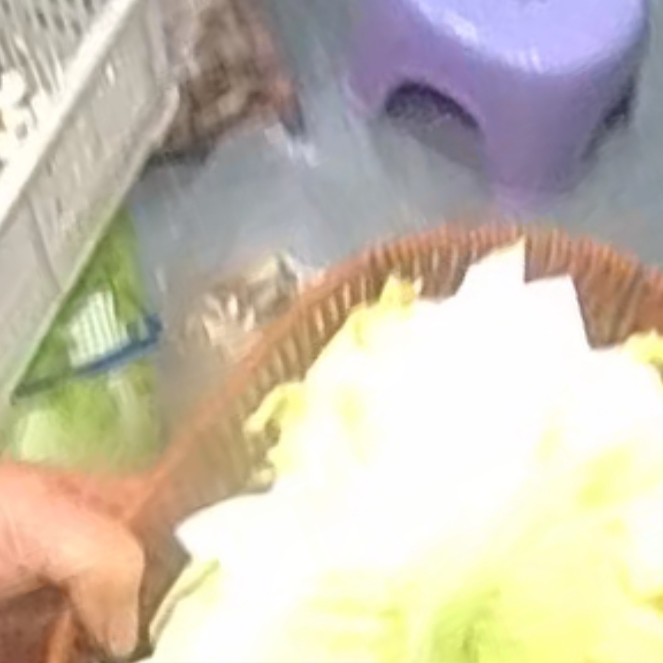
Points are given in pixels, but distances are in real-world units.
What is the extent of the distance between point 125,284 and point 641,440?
777 mm

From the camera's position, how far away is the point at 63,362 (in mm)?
1044

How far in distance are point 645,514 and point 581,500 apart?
0.058ft

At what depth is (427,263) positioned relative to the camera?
16.92 inches

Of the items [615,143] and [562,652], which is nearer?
[562,652]

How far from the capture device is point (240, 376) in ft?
1.32

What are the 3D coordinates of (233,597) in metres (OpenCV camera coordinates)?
(-0.028, 0.077, 0.390)

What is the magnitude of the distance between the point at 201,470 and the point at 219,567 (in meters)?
0.03

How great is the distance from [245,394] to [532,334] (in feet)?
0.29

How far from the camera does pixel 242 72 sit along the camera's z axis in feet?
4.85

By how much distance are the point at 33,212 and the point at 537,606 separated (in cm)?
71.5

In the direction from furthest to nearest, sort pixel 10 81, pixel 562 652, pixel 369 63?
pixel 369 63
pixel 10 81
pixel 562 652

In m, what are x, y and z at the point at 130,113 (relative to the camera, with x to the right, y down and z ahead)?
(-0.154, -0.166, 1.046)

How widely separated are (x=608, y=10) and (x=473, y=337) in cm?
110.3

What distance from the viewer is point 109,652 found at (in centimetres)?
35.5

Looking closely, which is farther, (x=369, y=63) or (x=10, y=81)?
(x=369, y=63)

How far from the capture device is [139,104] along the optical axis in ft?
3.47

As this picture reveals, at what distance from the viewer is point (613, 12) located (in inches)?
56.78

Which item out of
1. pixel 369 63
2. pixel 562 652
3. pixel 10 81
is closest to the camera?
pixel 562 652

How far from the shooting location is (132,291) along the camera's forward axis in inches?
44.46

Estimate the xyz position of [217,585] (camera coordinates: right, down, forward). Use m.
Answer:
(-0.033, 0.074, 0.388)

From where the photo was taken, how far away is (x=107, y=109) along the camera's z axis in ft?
3.37
